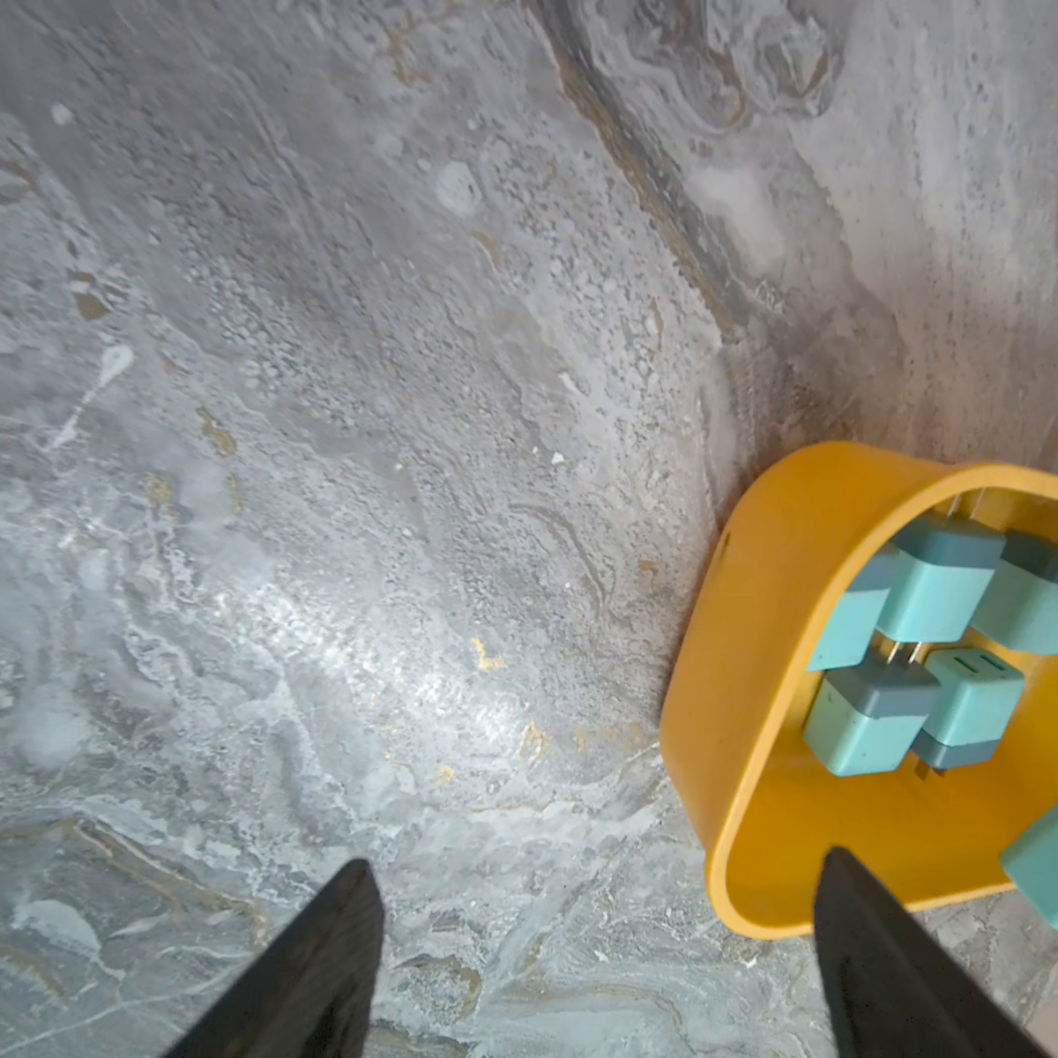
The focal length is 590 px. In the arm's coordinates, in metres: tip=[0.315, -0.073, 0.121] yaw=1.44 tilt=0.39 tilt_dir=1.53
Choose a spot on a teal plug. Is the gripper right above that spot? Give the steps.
Teal plug: pixel (979, 685)
Where the gripper would land: (470, 572)
Gap right in the picture ≈ 0.208 m
Gap up in the picture ≈ -0.077 m
Picture right, in the arm's axes = (cos(yaw), sin(yaw)) = (cos(1.44), sin(1.44)) = (0.130, 0.991)
Picture up, in the arm's axes = (-sin(yaw), cos(yaw)) = (-0.991, 0.130)
Move = gap right × picture right + gap up × picture up = 0.208 × (0.130, 0.991) + (-0.077) × (-0.991, 0.130) = (0.103, 0.196) m
Target = tip + move = (0.315, -0.073) + (0.103, 0.196) = (0.418, 0.123) m
Distance to move = √(0.103² + 0.196²) = 0.221 m
Lined up (within 0.02 m)? 0.221 ≥ 0.02, so no
